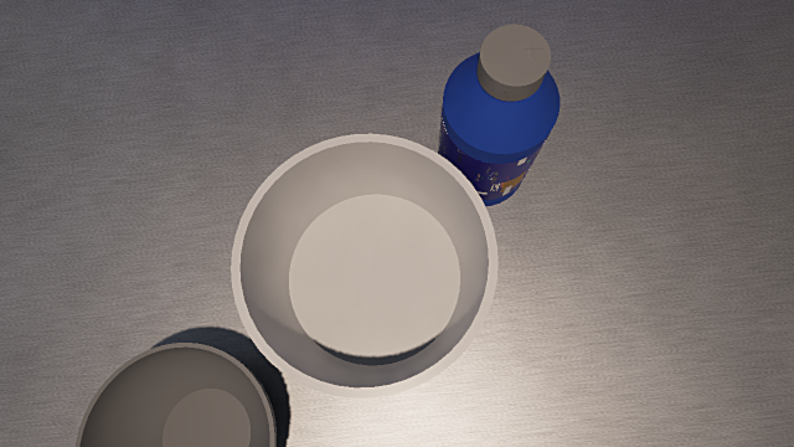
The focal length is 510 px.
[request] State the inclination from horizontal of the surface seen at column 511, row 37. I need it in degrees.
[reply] 0 deg
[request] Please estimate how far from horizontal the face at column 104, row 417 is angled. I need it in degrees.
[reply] 71 deg
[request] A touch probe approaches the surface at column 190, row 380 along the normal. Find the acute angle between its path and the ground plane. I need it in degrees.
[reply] 43 deg
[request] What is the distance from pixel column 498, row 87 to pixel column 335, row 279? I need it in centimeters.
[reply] 16.4 cm
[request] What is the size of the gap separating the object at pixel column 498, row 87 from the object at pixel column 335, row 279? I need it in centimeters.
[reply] 0.5 cm
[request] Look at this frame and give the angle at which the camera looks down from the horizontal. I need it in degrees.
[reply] 75 deg
